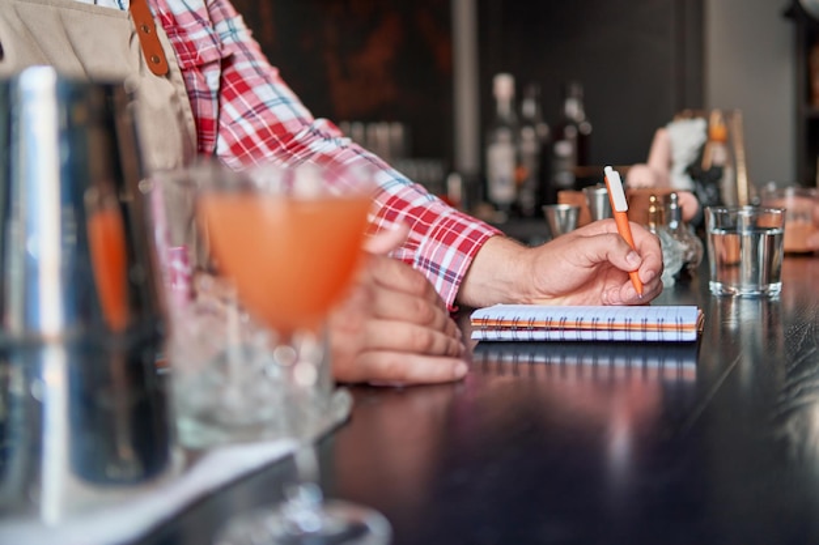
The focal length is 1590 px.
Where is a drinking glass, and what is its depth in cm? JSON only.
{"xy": [745, 250], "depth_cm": 151.0}
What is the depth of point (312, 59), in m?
3.19
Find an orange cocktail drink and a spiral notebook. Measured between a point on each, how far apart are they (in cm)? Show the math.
Orange cocktail drink: pixel (285, 251), depth ≈ 90.8 cm
Spiral notebook: pixel (588, 323), depth ≈ 126.6 cm
Difference in the image plane ≈ 21.9 cm
Depth difference = 126.6 − 90.8 = 35.8 cm
Distance = √(difference in the image plane² + depth difference²) = √(21.9² + 35.8²) = 42.0 cm
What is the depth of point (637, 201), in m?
1.64
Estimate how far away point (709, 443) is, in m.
1.01
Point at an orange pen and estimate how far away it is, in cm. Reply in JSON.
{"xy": [622, 216], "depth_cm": 140.3}
